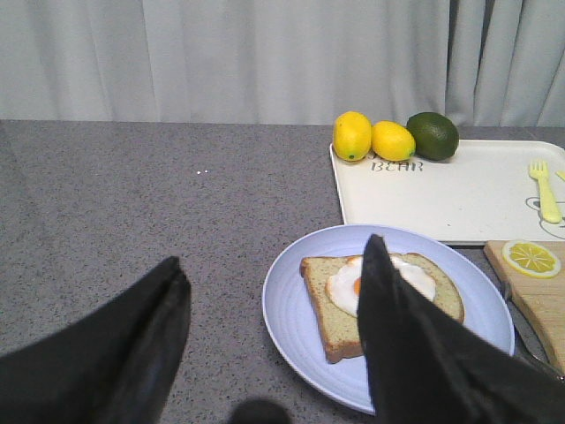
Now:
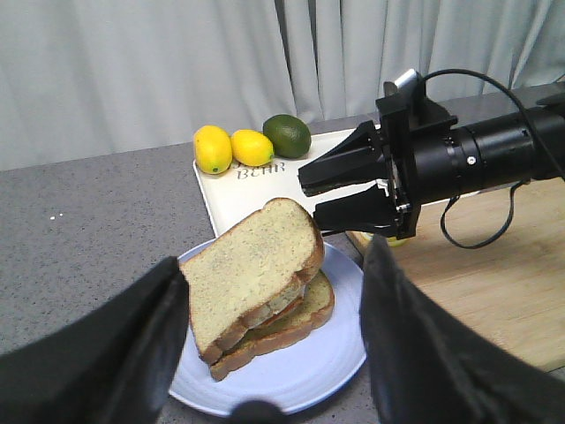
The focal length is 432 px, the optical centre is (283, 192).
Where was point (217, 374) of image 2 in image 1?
[332, 356]
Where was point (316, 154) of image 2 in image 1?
[461, 160]
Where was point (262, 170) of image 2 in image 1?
[398, 165]
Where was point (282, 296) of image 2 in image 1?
hidden
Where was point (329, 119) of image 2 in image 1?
[479, 125]
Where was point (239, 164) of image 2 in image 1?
[375, 156]
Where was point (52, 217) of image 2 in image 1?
[198, 172]
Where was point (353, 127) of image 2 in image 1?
[506, 139]
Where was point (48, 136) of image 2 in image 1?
[205, 98]
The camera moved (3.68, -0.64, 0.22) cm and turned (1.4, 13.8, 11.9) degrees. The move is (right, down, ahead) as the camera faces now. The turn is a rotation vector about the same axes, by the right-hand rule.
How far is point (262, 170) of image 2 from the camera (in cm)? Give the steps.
Same point in image 1: (398, 165)
Lens distortion: small
Corrected for the turn = (398, 165) rotated by (-1.4, -13.8, -11.9) degrees = (285, 164)
Disparity in x = 285 − 262 = 23 px
Pixels from centre = 285 − 283 = 2 px
Depth = (focal length × move right − pixels from centre × move ahead) / disparity = (432 × 3.68 − 2 × 0.22) / 23 = (1589.76 − 0.44) / 23 = 1589.32 / 23 = 69.1 cm
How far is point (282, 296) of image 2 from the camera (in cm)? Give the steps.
Same point in image 1: hidden, so can't triangulate
Depth ≈ 37.3 cm
